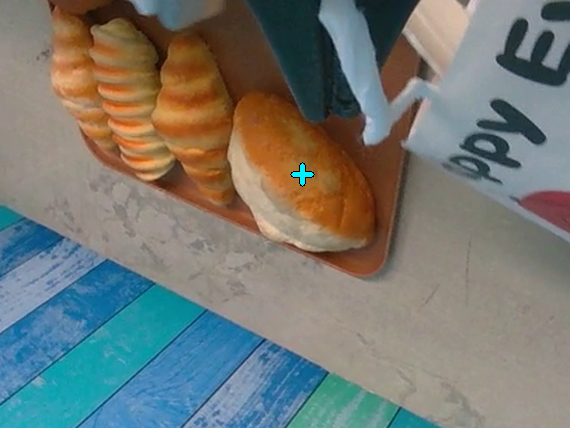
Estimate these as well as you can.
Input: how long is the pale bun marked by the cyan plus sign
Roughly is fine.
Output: 0.14 m.
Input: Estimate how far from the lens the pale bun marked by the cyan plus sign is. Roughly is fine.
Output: 0.41 m.
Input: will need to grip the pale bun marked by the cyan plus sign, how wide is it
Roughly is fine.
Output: 0.09 m.
